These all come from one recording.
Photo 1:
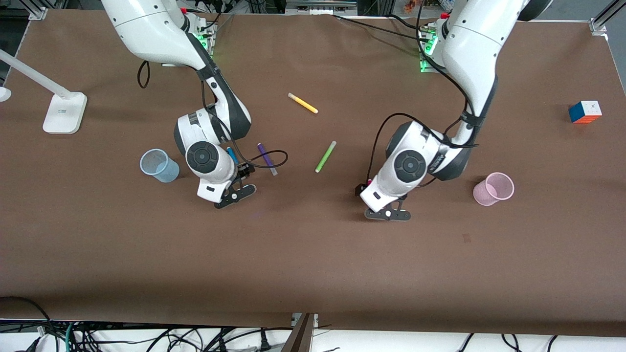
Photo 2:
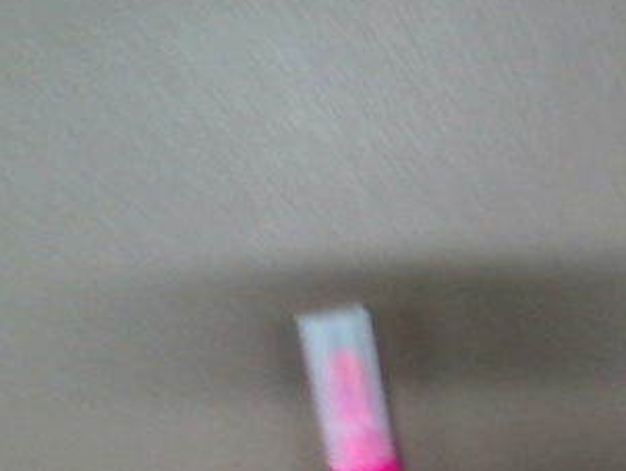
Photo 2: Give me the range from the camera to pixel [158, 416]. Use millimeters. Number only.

191

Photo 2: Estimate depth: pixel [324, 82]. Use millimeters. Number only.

182

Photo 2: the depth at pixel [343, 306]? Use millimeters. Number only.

184

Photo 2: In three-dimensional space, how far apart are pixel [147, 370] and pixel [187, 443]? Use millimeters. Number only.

19

